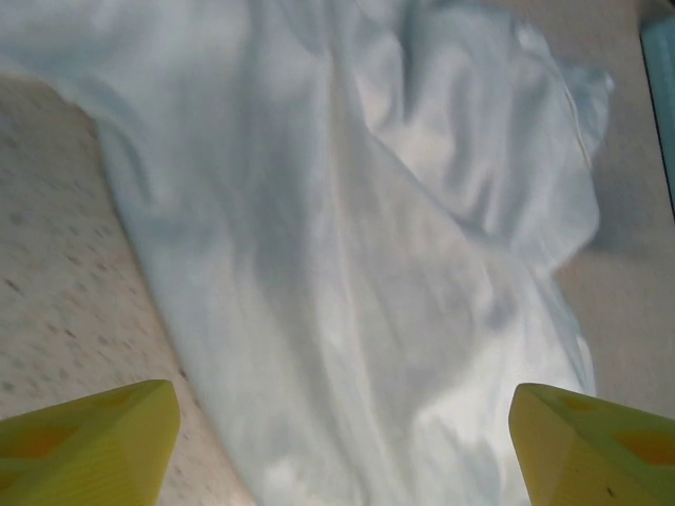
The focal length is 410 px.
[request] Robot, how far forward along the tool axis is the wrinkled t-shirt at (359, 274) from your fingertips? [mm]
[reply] 125 mm.
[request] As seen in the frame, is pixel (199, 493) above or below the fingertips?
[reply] Below.
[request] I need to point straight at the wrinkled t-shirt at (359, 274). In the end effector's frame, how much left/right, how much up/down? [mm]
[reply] 8 mm right, 39 mm down.
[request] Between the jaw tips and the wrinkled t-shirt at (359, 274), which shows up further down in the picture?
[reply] The jaw tips.
